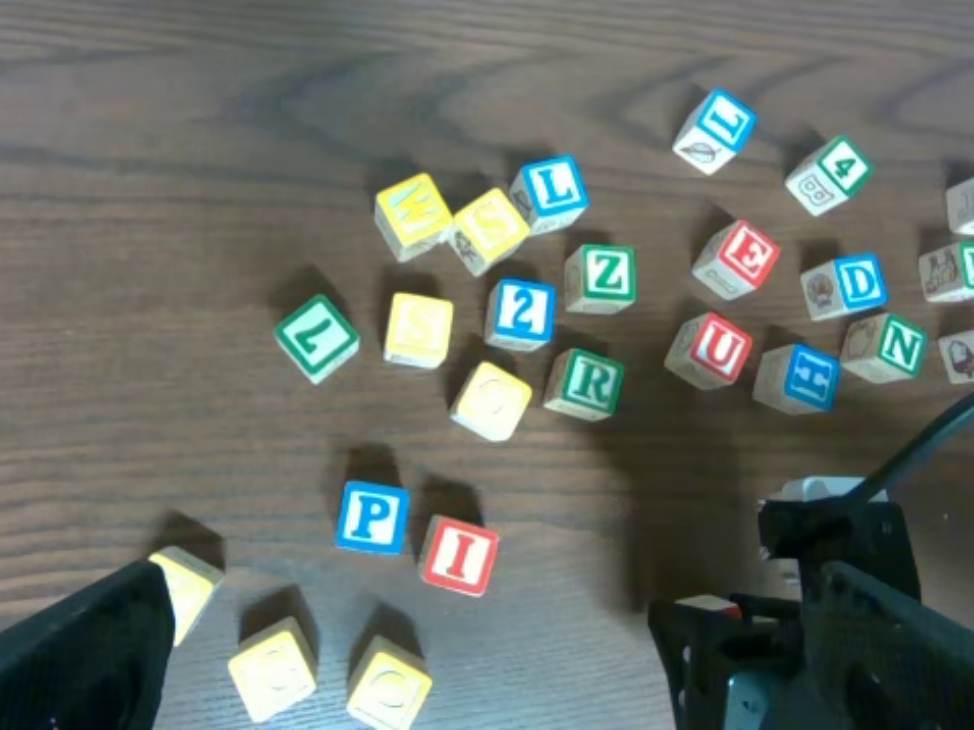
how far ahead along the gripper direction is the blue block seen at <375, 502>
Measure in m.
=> 0.180 m.
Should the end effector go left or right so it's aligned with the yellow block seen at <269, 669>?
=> Left.
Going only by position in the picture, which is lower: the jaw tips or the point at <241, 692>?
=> The point at <241, 692>.
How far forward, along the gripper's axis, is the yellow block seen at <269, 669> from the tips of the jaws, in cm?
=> 13.2 cm.
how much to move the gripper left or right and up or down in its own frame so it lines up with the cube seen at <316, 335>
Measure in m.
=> 0.079 m left, 0.054 m down.
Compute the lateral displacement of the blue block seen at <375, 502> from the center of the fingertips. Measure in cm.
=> 4.9 cm left.
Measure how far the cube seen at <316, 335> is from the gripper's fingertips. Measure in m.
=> 0.240 m.
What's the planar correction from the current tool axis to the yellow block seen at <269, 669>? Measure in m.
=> 0.093 m left, 0.176 m down.
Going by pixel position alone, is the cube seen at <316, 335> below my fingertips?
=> No.
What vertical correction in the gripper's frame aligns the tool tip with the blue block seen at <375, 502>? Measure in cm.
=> 12.1 cm down.
